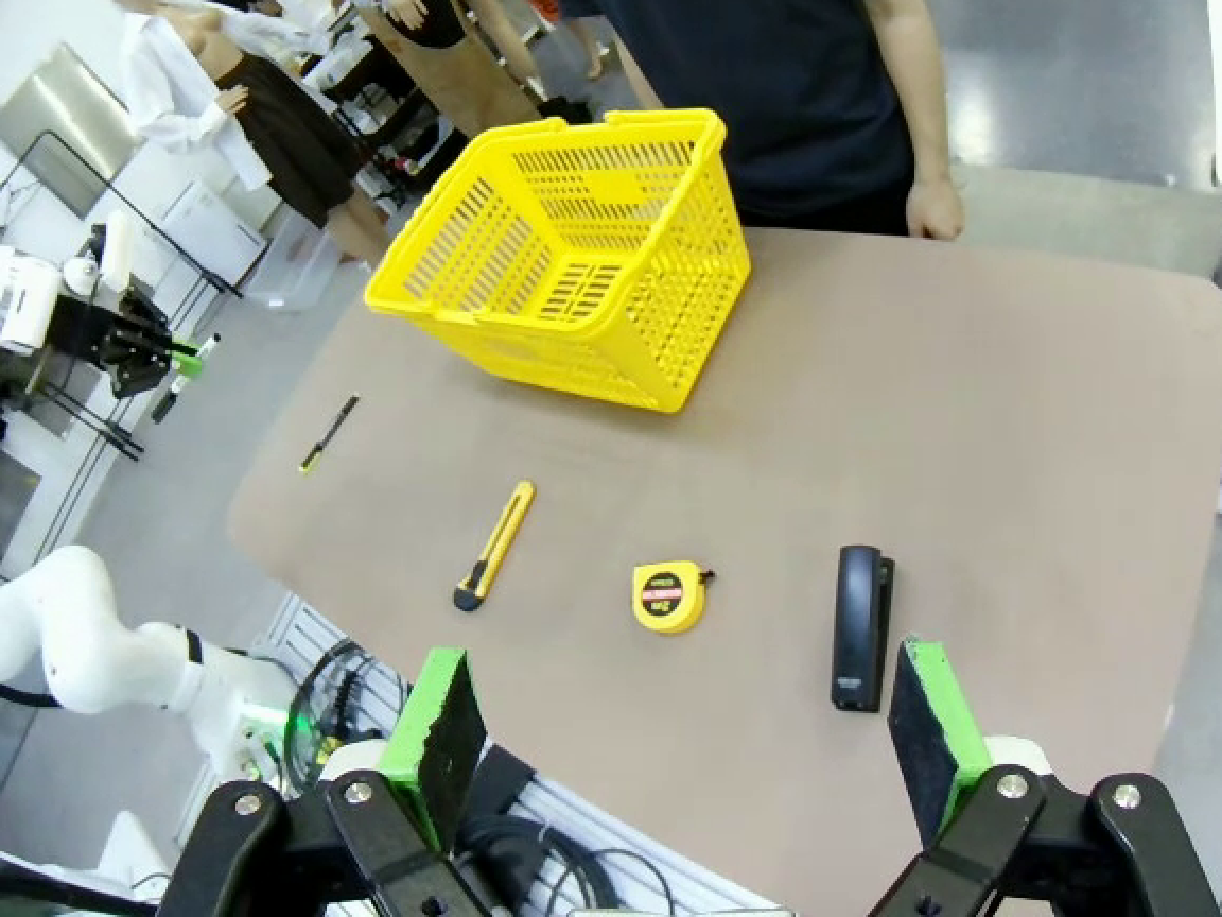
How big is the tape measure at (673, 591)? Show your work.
Physical span: about 5.8 cm
Opposite edges: (673, 563), (673, 633)
Span in pixels = 633 - 563 = 70 px
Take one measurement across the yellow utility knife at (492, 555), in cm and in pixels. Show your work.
Physical span: about 14.3 cm
Opposite edges: (462, 607), (534, 484)
Span in pixels = sqrt((534 - 462)^2 + (607 - 484)^2) = 143 px
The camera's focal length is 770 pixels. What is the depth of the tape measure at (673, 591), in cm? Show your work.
Depth = focal length * physical span / span in pixels = 770 * 5.8 / 70 = 63.8 cm
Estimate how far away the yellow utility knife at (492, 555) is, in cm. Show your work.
Depth = focal length * physical span / span in pixels = 770 * 14.3 / 143 = 77.0 cm
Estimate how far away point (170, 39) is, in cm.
160.2
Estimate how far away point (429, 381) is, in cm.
95.5
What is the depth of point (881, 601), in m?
0.53
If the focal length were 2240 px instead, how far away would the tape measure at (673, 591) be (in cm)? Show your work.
Depth = focal length * physical span / span in pixels = 2240 * 5.8 / 70 = 185.6 cm
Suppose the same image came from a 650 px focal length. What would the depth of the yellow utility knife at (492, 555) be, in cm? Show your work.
Depth = focal length * physical span / span in pixels = 650 * 14.3 / 143 = 65.0 cm
